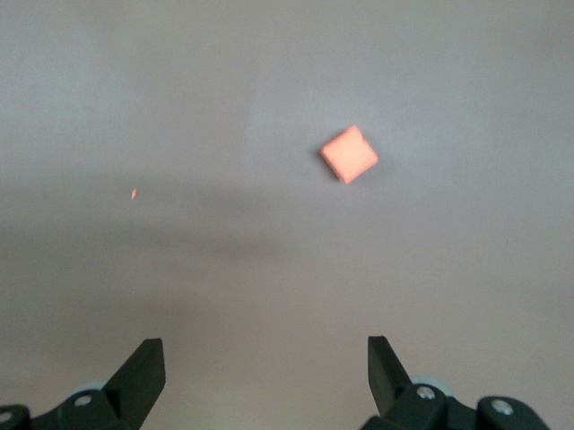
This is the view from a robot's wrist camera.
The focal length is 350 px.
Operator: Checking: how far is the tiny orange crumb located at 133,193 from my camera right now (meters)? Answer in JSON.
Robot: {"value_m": 0.605}
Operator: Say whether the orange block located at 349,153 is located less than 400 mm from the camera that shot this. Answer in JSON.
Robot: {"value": false}
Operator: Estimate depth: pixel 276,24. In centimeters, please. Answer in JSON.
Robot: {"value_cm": 55.7}
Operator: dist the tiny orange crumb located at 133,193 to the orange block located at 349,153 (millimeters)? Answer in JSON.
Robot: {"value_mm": 377}
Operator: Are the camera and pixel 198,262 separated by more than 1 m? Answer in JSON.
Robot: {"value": false}
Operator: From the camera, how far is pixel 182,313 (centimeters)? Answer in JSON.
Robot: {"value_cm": 63.8}
